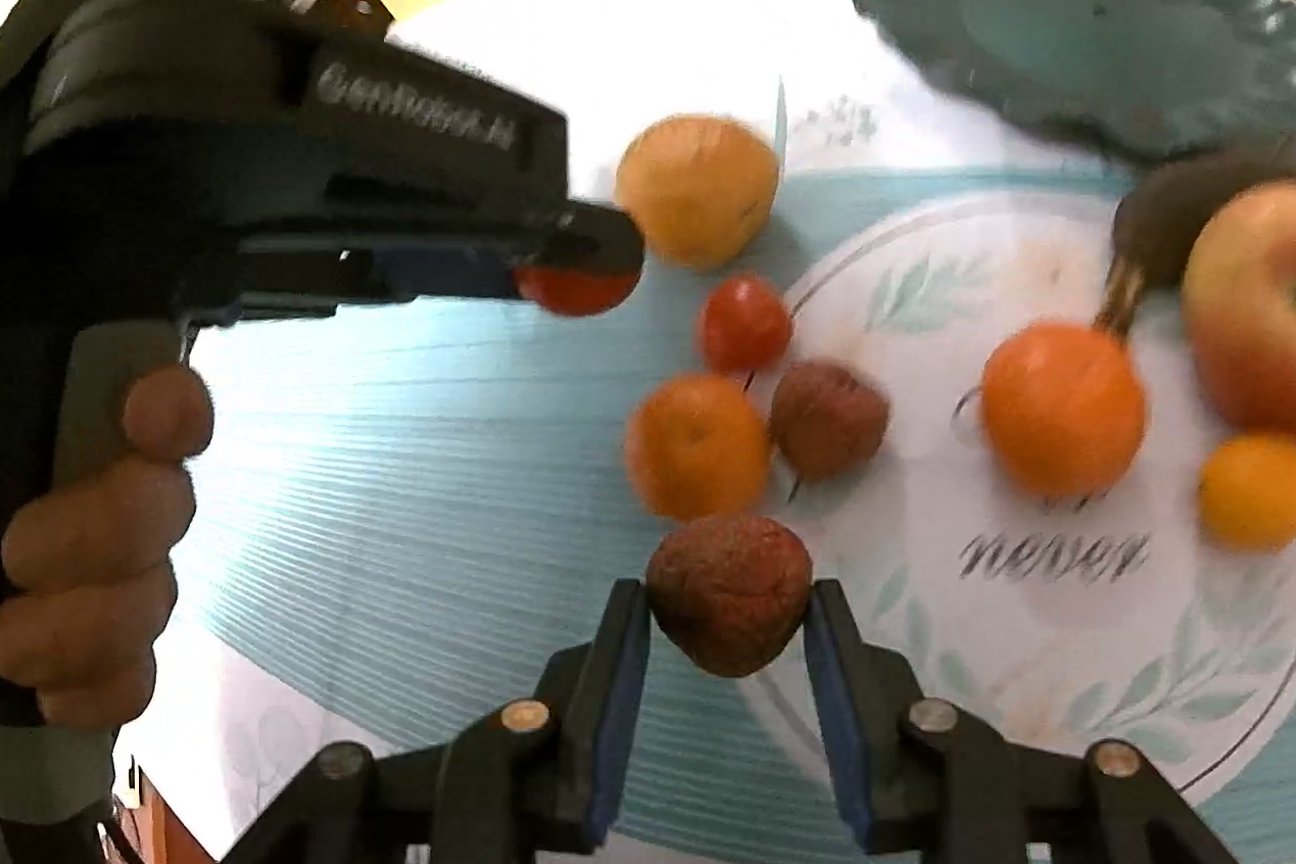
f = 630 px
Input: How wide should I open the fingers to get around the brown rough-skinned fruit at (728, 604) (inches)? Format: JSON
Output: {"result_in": 1.2}
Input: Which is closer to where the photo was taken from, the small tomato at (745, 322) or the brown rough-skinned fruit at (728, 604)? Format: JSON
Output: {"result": "brown rough-skinned fruit"}
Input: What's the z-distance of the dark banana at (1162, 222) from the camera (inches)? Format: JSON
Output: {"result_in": 5.8}
